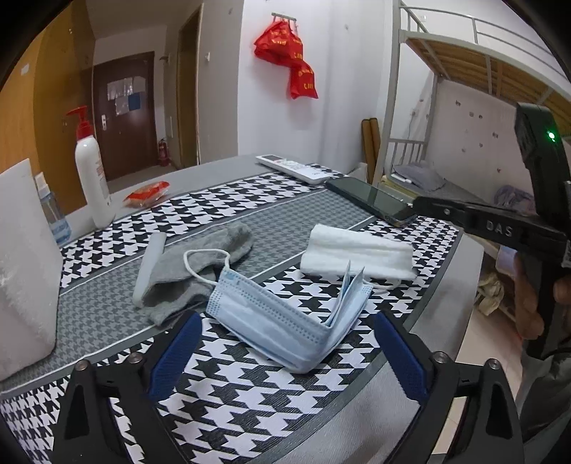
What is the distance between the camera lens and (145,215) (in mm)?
286

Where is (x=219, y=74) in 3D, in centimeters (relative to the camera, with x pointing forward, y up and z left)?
(110.9, 119.5, 46.6)

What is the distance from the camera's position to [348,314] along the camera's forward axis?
15.2 cm

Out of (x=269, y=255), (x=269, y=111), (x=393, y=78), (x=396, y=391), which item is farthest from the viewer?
(x=269, y=111)

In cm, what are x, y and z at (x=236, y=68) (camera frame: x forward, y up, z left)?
(96.1, 107.9, 30.7)

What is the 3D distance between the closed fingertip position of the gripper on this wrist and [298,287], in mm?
65

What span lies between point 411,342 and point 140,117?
3.92m

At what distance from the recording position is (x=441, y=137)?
1487 millimetres

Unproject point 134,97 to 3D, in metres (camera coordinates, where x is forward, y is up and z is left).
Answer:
(2.145, 2.325, 2.346)

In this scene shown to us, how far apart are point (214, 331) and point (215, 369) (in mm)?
32

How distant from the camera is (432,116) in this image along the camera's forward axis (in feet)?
4.78

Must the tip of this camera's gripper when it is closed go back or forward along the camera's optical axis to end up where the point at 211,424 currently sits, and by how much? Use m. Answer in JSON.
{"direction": "back", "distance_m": 0.034}

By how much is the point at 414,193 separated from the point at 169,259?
1.39 metres

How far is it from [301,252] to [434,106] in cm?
224.3

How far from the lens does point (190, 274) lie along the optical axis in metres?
0.17

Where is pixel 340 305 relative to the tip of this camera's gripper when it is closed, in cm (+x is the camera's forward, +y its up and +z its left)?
(1.7, -0.5, -3.8)

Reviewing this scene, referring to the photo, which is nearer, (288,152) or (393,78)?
(393,78)

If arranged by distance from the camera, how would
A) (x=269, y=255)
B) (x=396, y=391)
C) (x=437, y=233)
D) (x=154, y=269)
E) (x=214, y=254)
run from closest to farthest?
1. (x=396, y=391)
2. (x=154, y=269)
3. (x=214, y=254)
4. (x=269, y=255)
5. (x=437, y=233)

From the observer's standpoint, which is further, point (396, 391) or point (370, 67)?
point (370, 67)

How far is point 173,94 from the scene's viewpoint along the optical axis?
1985 mm

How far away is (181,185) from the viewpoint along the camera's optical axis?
37.6 centimetres

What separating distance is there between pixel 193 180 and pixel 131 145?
3503 millimetres

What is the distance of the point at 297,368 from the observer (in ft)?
0.42

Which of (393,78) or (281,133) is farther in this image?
(281,133)

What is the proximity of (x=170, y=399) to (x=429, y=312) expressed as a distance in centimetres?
22.8

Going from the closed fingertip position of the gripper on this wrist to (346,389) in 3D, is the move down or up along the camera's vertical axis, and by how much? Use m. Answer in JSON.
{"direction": "down", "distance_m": 0.059}

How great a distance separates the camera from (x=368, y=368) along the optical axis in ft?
0.44
